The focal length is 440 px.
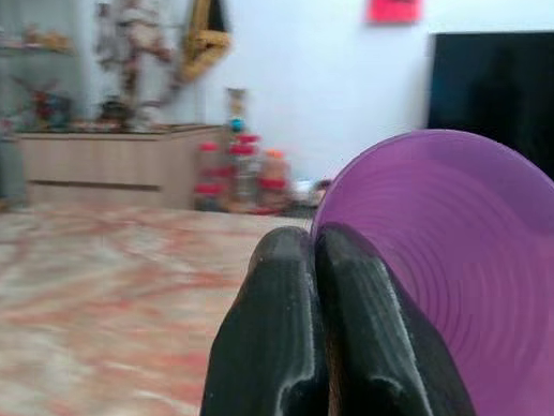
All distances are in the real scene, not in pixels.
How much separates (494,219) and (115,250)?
764 millimetres

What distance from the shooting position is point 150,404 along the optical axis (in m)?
0.385

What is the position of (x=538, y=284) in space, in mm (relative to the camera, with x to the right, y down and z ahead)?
(70, 21, 115)

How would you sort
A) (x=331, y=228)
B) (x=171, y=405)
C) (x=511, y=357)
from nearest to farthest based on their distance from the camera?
(x=331, y=228) → (x=511, y=357) → (x=171, y=405)

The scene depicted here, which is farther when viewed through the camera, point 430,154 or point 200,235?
point 200,235

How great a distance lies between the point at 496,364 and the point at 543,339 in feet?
0.045

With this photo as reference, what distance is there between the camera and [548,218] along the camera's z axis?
0.112m

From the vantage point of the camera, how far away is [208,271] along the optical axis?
703 millimetres

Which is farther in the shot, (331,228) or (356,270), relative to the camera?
(331,228)

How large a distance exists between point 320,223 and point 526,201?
0.058 m

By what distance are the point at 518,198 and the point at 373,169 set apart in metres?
0.039

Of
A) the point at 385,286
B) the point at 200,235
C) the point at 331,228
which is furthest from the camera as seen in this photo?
the point at 200,235

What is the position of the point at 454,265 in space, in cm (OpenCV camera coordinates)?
(5.6, 1.8, 13.6)

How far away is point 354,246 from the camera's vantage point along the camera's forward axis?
3.18 inches

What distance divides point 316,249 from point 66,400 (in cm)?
39.2

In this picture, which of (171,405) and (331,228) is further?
(171,405)

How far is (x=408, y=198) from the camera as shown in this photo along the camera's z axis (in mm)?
132

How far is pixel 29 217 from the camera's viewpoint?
0.956 m

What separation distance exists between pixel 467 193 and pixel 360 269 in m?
0.069

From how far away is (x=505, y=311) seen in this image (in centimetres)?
12.2

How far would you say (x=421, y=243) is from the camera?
0.458 ft

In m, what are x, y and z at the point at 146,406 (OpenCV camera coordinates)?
(-0.117, 0.177, 0.382)

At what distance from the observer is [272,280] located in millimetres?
69
